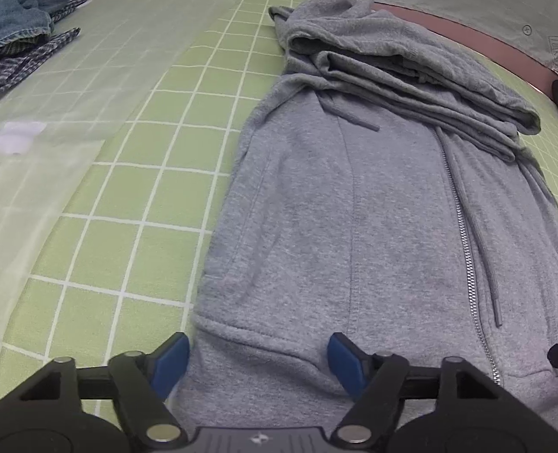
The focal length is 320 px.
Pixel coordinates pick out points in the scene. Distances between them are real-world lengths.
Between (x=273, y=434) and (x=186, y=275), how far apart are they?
132 mm

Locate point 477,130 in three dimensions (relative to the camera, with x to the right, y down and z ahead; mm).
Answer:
(212, -109, 290)

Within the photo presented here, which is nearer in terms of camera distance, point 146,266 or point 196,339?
point 196,339

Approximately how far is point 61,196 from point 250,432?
0.690ft

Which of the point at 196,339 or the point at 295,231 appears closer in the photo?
the point at 196,339

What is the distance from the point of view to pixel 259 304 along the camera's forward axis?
15.8 cm

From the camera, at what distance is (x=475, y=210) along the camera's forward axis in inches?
9.48

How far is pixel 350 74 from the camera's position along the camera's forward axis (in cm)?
27.5

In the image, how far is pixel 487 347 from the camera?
0.170 m

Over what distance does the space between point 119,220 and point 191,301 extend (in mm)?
74

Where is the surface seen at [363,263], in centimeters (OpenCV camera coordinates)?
(5.1, 2.2, 19.0)

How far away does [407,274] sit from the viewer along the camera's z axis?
0.629 ft

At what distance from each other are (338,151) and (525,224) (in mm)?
201

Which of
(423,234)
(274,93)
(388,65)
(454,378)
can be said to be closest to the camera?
(454,378)

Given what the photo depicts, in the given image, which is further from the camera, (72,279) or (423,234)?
(423,234)

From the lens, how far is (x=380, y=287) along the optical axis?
0.601 ft

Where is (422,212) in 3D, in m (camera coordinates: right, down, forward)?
(0.106, -0.012, 0.223)

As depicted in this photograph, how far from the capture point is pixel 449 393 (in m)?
0.069

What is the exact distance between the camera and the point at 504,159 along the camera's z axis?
0.971 ft

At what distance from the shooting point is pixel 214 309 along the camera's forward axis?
0.479 feet

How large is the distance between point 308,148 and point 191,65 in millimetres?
165

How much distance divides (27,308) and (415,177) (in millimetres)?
291

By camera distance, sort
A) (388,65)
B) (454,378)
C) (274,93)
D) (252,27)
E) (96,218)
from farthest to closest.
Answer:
(252,27)
(388,65)
(274,93)
(96,218)
(454,378)
